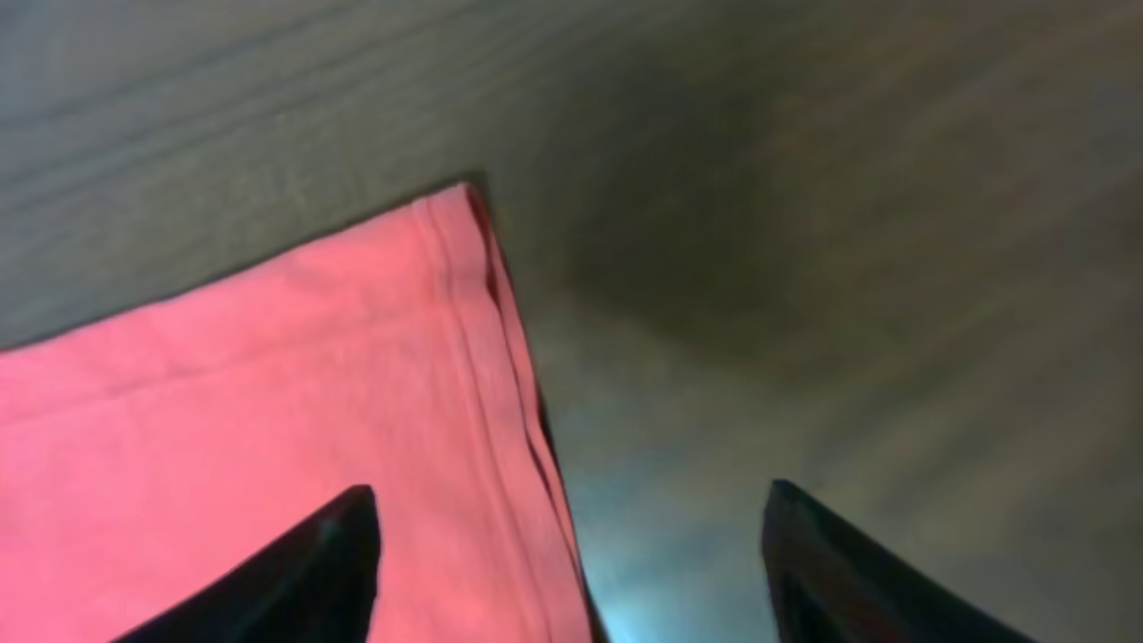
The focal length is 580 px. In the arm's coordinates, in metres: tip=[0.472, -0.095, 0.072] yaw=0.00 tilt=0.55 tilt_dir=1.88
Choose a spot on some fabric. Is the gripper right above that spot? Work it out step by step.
Fabric: pixel (324, 375)
Where the gripper would land: (616, 460)
Gap right in the picture ~ -0.098 m
Gap up in the picture ~ 0.024 m
Picture right, in the arm's axes = (cos(yaw), sin(yaw)) = (cos(0.00), sin(0.00)) = (1.000, 0.000)
Picture up, in the arm's axes = (-sin(yaw), cos(yaw)) = (0.000, 1.000)
Move = gap right * picture right + gap up * picture up = -0.098 * (1.000, 0.000) + 0.024 * (0.000, 1.000) = (-0.098, 0.024) m
New position = tip + move = (0.472, -0.095) + (-0.098, 0.024) = (0.374, -0.071) m
Length of the move = sqrt((-0.098)**2 + 0.024**2) = 0.101 m
Lined up (within 0.02 m)? 0.101 >= 0.02, so no
